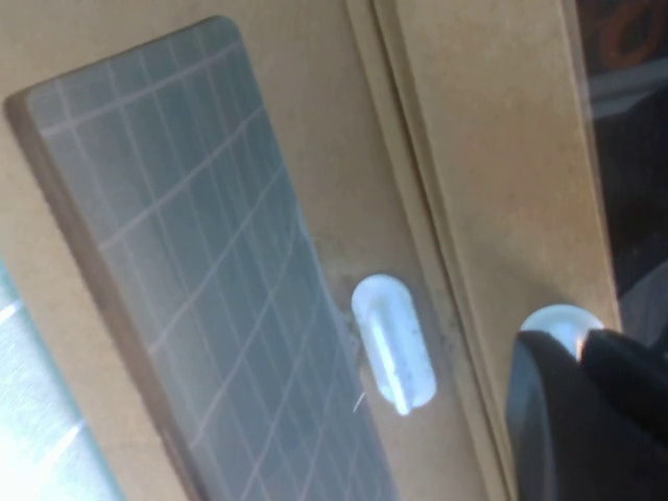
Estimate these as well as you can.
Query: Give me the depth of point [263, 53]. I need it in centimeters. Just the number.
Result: 14.8
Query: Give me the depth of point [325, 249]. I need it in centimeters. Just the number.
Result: 16.5
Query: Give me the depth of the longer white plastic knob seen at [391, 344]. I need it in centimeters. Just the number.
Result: 16.4
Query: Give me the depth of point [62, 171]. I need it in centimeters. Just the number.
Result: 18.9
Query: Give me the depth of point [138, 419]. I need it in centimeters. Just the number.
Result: 21.3
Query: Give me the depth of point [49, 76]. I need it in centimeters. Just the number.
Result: 17.6
